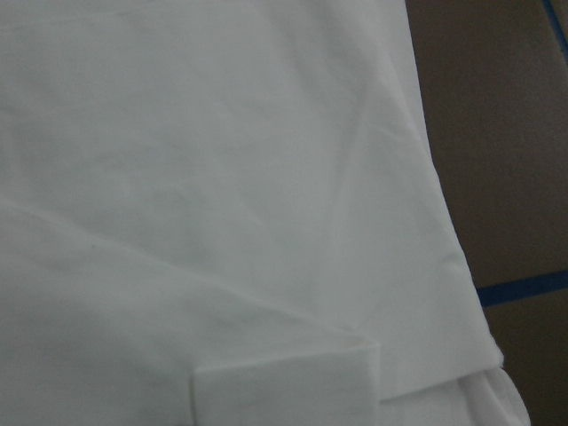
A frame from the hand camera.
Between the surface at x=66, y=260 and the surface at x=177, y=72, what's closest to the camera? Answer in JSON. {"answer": "surface at x=66, y=260"}
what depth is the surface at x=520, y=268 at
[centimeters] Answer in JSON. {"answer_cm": 22.6}
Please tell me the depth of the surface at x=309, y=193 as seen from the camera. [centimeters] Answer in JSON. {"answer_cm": 18.8}
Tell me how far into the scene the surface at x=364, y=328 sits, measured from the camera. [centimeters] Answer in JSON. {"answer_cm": 17.5}
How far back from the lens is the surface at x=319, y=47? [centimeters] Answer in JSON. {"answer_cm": 21.4}
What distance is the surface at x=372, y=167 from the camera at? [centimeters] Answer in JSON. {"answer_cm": 20.0}
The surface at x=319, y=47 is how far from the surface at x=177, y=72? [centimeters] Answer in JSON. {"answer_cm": 7.6}
